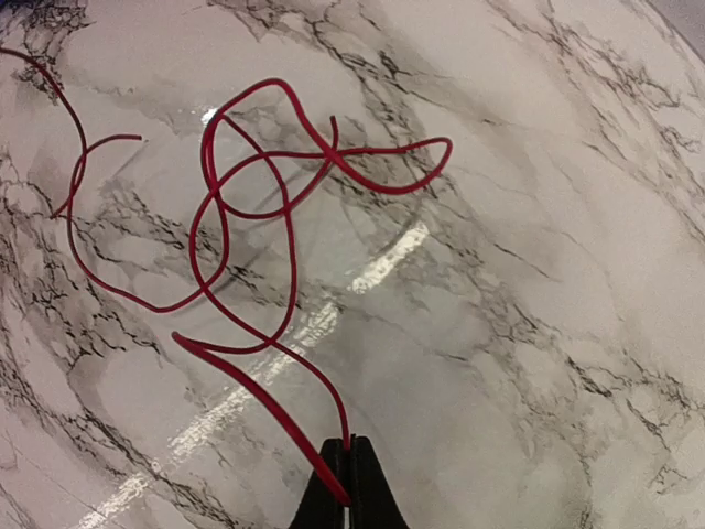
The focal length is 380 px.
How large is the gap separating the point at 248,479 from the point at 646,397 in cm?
17.3

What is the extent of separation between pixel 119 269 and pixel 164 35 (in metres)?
0.120

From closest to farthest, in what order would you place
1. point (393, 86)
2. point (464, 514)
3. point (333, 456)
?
point (333, 456), point (464, 514), point (393, 86)

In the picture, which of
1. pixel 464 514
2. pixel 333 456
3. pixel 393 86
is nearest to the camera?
pixel 333 456

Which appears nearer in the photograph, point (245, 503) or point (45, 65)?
point (245, 503)

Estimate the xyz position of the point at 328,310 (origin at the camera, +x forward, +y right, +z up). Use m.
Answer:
(0.136, -0.005, -0.017)

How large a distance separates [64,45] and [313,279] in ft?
0.699

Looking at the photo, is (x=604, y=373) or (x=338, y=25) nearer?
(x=604, y=373)

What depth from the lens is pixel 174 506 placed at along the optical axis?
0.127 metres

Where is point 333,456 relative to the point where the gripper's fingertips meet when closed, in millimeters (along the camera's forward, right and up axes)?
(-13, -3, 7)

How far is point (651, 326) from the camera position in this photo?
128 millimetres

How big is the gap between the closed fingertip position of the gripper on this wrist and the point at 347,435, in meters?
0.038

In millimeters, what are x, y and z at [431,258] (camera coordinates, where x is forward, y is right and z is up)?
(137, 32, 1)

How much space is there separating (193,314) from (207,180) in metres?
0.054

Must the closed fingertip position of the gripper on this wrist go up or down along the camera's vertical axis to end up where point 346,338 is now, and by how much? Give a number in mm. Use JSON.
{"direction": "up", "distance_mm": 24}

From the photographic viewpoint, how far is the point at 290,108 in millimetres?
147

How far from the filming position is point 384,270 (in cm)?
13.7

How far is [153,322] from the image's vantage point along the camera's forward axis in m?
0.138

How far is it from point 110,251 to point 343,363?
0.108 meters

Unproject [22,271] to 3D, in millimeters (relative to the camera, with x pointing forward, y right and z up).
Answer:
(144, -161, -5)

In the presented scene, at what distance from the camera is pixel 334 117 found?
146 mm

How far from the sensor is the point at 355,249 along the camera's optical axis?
0.138 m

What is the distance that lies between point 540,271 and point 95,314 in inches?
7.26

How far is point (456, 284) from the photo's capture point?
135 mm

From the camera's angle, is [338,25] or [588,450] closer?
[588,450]

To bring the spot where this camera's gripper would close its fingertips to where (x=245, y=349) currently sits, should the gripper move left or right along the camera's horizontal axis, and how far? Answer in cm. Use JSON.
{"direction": "left", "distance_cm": 3.7}

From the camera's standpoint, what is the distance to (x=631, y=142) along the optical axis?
140 mm
